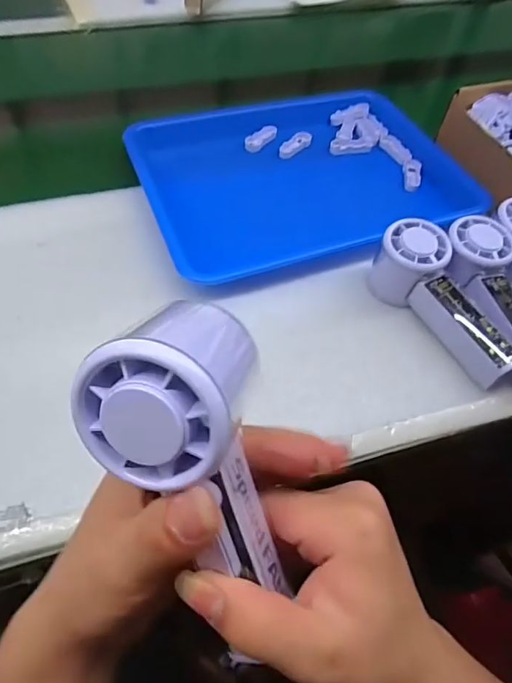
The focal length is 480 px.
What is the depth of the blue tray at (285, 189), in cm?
52.9
